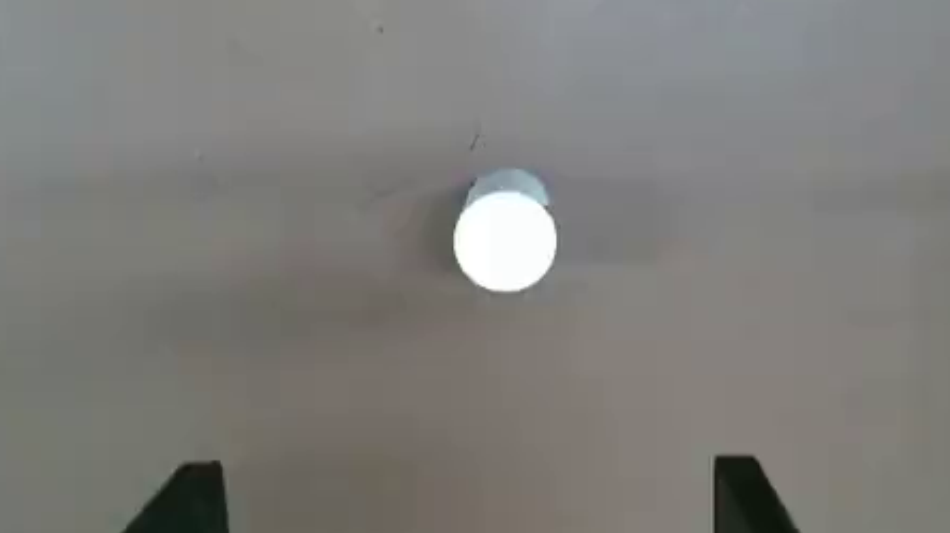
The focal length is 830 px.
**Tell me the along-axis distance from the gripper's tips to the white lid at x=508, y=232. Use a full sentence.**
Along the gripper's pointing direction, the white lid at x=508, y=232 lies ahead of the fingertips by 30.6 centimetres.

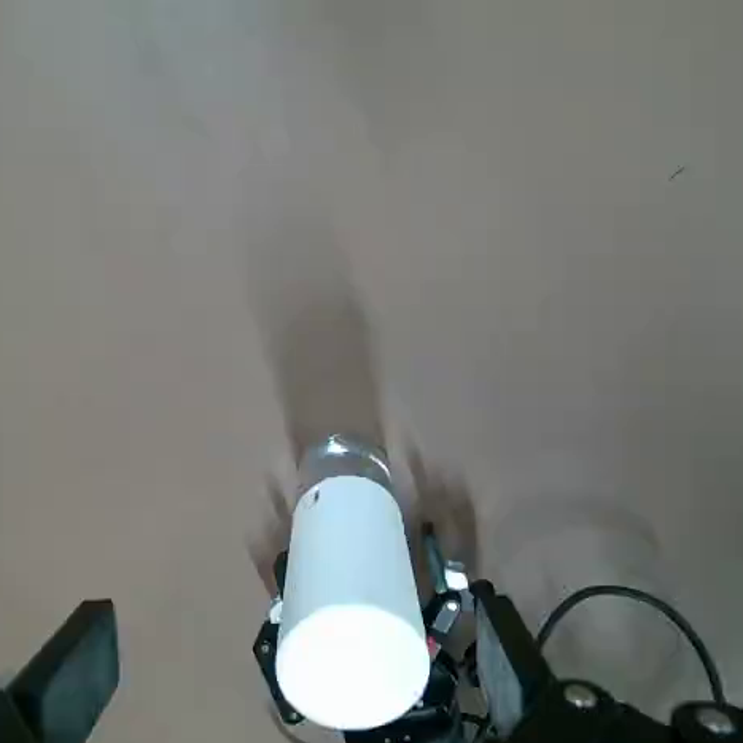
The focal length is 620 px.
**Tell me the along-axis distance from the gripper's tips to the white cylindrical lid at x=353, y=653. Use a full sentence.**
Along the gripper's pointing direction, the white cylindrical lid at x=353, y=653 lies ahead of the fingertips by 6.5 centimetres.

